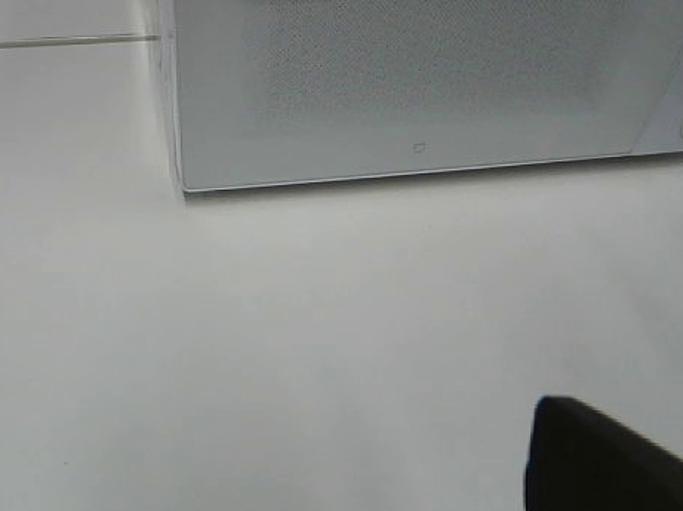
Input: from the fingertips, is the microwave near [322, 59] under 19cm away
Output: No
